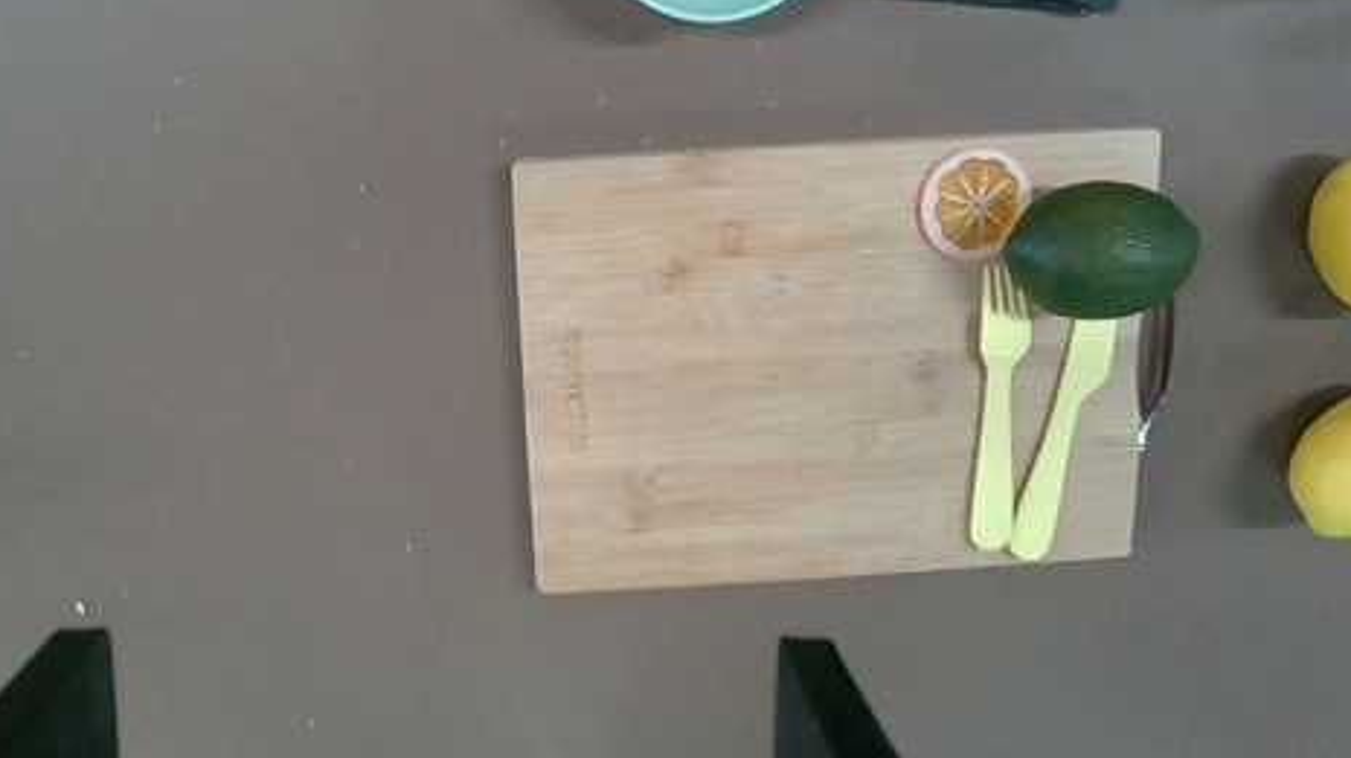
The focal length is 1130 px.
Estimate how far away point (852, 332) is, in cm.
58.5
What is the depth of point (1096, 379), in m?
0.587
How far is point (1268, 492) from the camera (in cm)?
61.9
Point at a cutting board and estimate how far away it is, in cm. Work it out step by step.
Pixel: (751, 367)
Endpoints: (833, 144), (858, 573)
Apparent size = sqrt((858 - 833)**2 + (573 - 144)**2) = 430 px
Actual size ~ 23.8 cm
Distance from the camera = focal length * actual size / apparent size = 1130 * 23.8 / 430 = 62.5 cm
